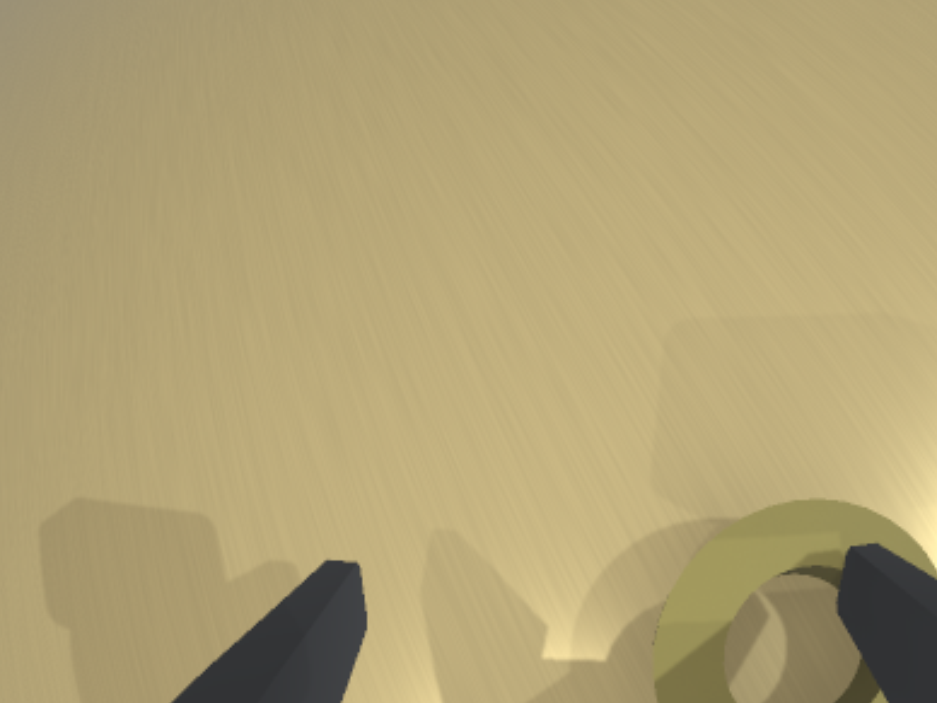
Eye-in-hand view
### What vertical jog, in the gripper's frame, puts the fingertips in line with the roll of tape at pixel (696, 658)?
down 0.5 inches

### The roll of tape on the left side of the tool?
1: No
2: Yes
1

